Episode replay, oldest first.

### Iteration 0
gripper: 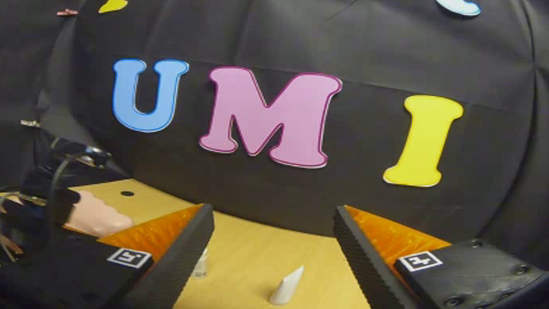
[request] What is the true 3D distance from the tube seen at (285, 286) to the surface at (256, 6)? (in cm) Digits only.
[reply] 81.8

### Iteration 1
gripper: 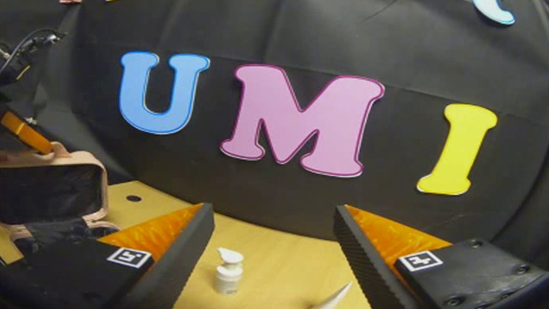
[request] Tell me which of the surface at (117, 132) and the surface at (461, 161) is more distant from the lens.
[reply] surface at (117, 132)
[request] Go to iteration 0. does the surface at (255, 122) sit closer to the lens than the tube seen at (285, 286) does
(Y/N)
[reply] N

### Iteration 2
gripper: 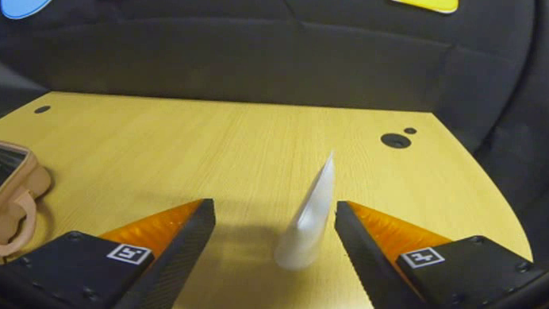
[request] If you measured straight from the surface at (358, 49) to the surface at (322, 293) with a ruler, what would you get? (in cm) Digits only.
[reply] 46.0
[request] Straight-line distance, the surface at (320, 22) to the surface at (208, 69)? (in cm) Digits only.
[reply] 25.3

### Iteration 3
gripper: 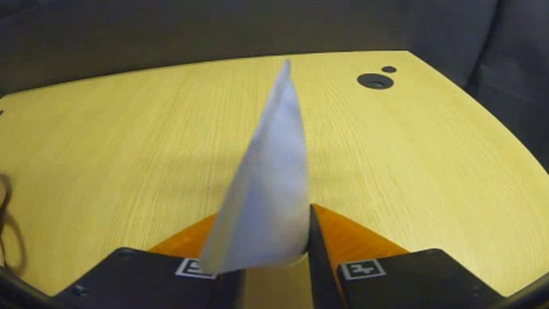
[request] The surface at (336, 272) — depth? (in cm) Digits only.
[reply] 8.0
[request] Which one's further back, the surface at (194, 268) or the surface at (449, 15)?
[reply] surface at (449, 15)
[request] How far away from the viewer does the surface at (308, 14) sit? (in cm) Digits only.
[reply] 35.9
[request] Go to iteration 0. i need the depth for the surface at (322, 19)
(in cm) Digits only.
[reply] 56.3
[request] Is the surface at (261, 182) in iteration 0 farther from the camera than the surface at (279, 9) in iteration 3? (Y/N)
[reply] Y

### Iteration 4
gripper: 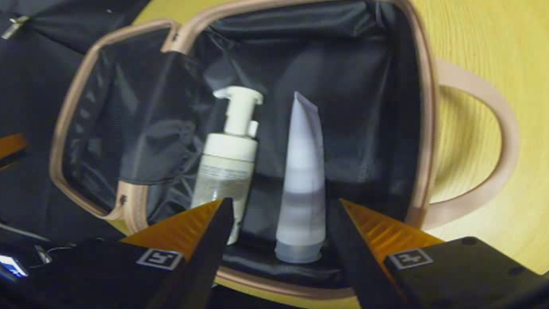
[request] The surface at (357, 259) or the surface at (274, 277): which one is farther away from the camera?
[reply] surface at (274, 277)
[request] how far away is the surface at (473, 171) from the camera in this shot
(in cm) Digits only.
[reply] 15.9
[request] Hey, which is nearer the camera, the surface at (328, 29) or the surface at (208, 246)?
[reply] surface at (208, 246)

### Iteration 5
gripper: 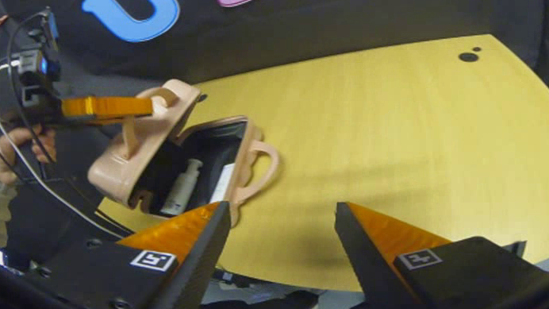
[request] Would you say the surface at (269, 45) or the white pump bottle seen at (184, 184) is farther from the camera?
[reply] surface at (269, 45)
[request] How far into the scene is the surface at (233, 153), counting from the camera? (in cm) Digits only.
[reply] 54.5
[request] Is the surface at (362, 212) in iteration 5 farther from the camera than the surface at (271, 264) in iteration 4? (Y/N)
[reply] N
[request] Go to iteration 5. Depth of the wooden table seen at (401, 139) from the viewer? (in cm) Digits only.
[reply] 39.0
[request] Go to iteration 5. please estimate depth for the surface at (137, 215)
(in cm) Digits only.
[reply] 53.5
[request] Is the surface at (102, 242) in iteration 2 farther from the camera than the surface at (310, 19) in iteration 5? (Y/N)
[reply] N
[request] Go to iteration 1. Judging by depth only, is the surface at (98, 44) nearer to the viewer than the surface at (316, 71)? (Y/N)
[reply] N
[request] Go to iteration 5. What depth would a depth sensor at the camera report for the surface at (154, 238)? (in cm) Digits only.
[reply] 10.0
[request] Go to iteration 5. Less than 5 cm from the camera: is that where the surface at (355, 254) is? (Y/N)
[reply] N
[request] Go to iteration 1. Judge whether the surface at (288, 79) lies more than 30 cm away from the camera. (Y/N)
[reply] Y
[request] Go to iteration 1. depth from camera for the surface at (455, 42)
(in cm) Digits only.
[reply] 43.9
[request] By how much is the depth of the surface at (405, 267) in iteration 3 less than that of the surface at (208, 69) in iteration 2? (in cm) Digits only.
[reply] 38.7
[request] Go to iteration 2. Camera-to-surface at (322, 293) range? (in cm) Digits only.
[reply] 17.1
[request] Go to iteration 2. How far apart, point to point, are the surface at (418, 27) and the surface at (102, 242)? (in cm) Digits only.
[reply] 56.8
